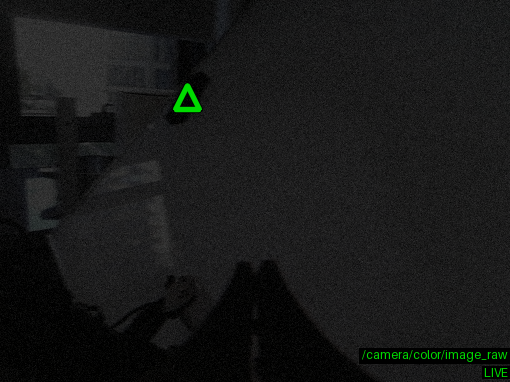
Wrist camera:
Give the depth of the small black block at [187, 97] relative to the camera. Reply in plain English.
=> 0.76 meters, roughly.
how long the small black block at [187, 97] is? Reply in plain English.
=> I'd say 0.12 meters.
